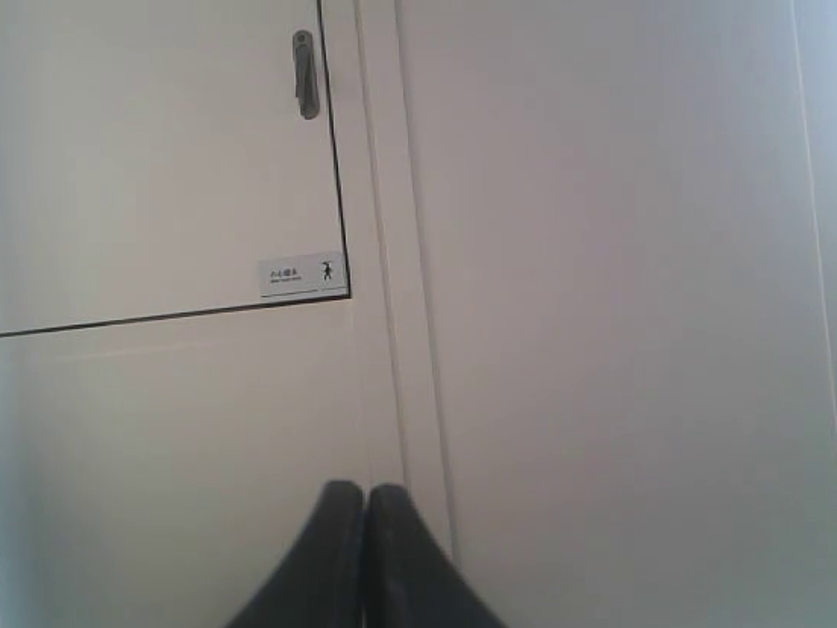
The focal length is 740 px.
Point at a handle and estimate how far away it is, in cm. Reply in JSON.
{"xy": [304, 73], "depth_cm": 109.2}
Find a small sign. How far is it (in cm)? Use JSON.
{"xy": [302, 273], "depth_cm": 113.1}
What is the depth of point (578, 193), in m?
0.98
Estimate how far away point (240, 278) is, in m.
1.16
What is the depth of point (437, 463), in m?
1.08
